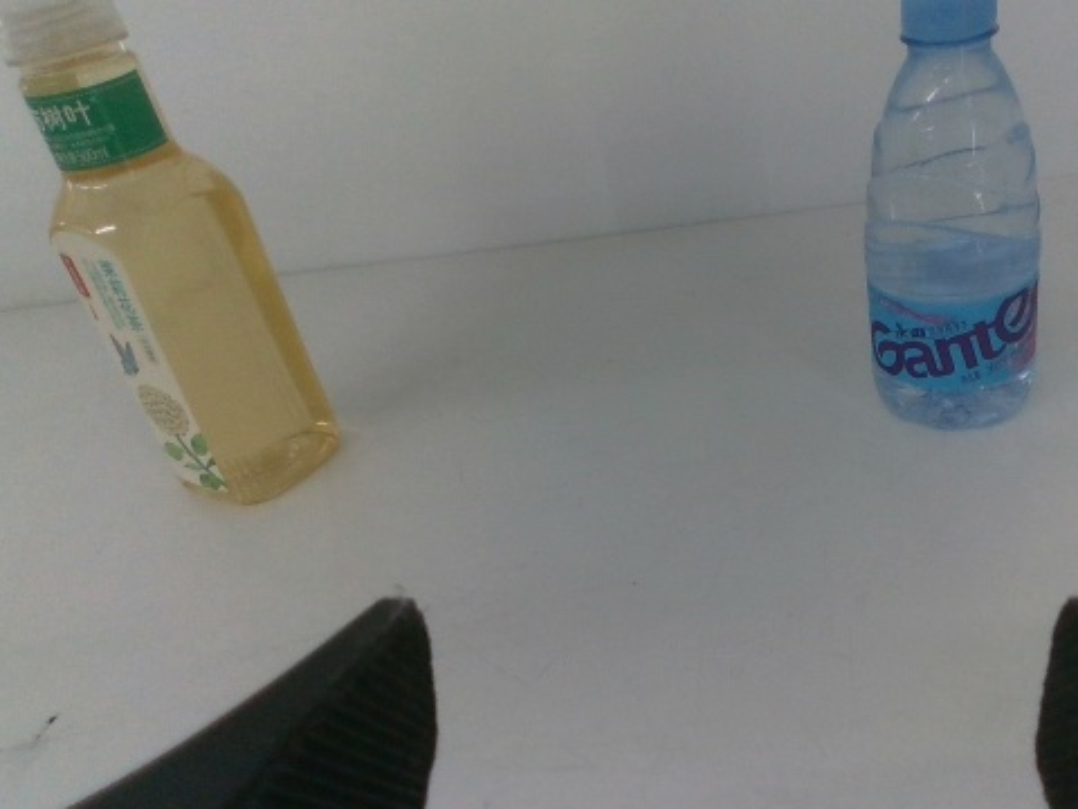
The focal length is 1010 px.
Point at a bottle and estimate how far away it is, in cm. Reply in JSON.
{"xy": [151, 232], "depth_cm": 37.3}
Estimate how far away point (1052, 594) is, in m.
0.324
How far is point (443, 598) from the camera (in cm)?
36.6
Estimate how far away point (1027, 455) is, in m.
0.387
